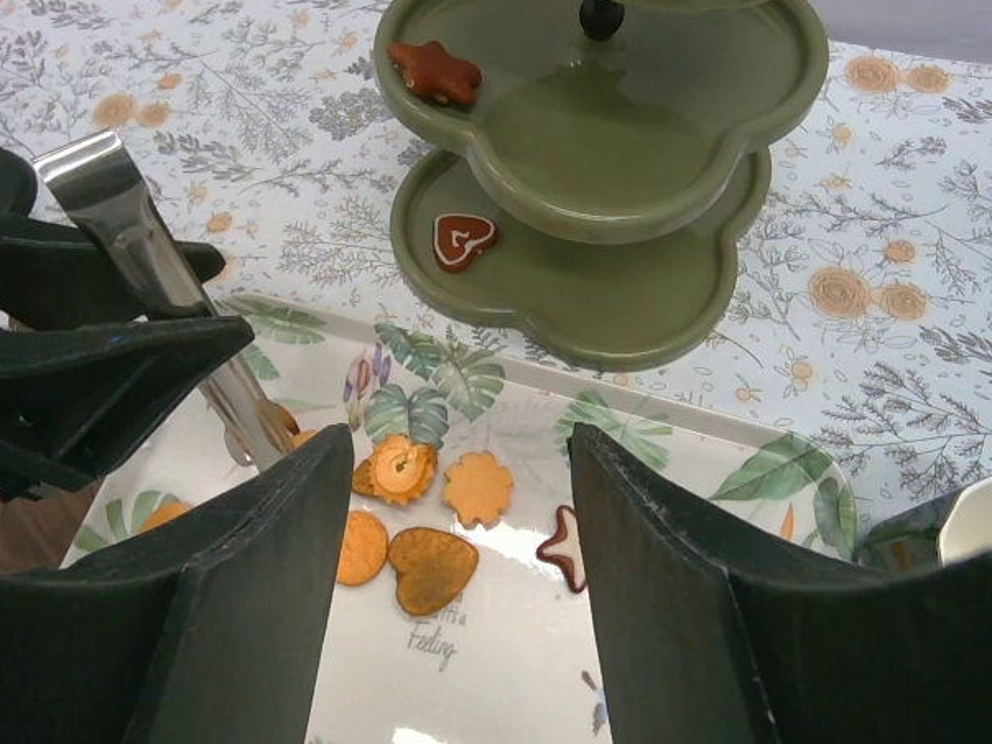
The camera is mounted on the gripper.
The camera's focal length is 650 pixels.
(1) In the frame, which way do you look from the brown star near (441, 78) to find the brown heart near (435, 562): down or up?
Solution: Down.
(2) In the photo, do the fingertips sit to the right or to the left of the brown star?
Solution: Right.
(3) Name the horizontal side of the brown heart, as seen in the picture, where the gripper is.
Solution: Right.
